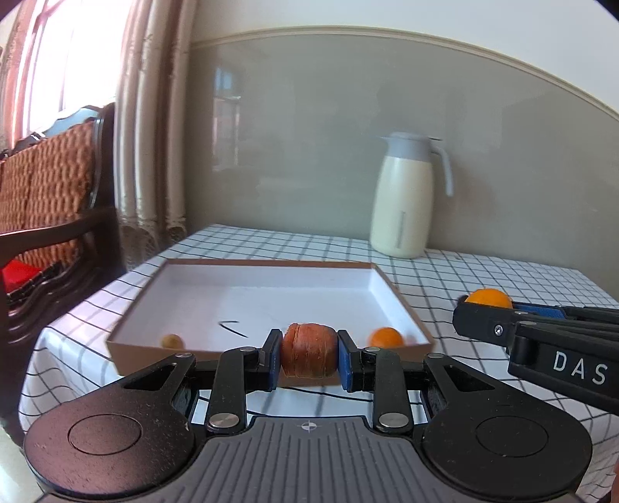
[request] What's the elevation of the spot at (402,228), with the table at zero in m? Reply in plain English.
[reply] Its height is 0.067 m.
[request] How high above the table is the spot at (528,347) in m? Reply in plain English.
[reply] It's 0.163 m up.
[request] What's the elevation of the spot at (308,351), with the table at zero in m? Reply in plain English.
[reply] It's 0.126 m up.
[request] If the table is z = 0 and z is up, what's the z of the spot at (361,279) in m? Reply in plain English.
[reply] It's 0.019 m up.
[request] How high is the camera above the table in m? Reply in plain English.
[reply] The camera is at 0.211 m.
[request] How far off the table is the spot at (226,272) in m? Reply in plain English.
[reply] Its height is 0.027 m.
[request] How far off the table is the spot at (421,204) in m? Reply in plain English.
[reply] Its height is 0.122 m.
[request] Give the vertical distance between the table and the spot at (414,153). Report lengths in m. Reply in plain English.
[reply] It's 0.226 m up.
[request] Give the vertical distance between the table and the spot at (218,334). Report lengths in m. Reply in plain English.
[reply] It's 0.000 m up.
